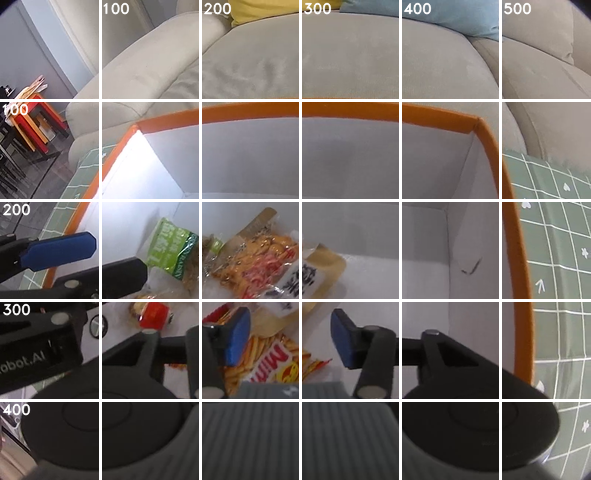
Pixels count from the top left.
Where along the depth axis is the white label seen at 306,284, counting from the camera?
20.3 cm

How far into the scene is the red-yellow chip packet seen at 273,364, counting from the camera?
17.2 cm

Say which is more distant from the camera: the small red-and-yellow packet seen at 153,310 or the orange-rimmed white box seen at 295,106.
the small red-and-yellow packet

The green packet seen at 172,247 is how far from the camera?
21.7 cm

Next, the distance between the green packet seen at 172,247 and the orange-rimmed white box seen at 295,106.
14.8 cm

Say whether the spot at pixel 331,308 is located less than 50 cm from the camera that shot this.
yes

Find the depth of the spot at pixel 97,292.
9.8 cm

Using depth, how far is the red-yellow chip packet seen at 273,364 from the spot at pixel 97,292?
11.8 cm

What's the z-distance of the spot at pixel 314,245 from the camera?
24.2 cm

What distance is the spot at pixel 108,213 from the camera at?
19.8 cm

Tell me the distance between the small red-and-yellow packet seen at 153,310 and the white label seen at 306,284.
12.8 cm

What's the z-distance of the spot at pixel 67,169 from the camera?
129.5 cm

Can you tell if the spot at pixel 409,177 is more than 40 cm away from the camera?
no

